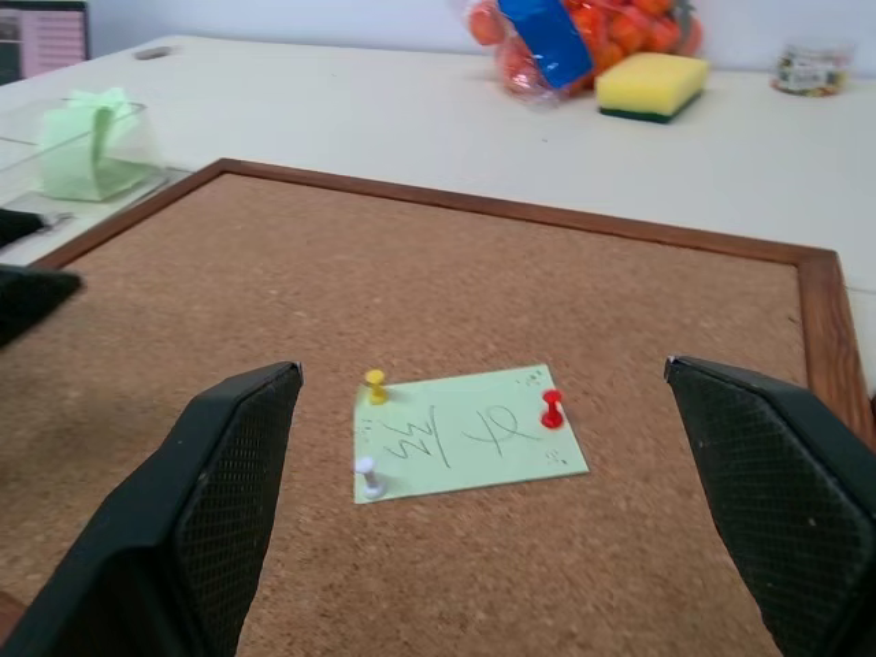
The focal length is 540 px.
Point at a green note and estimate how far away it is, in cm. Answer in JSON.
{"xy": [460, 431], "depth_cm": 18.6}
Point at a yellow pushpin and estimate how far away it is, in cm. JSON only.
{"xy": [375, 377], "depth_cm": 19.5}
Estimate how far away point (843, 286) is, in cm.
23.3
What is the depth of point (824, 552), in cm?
6.1
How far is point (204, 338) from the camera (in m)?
0.235
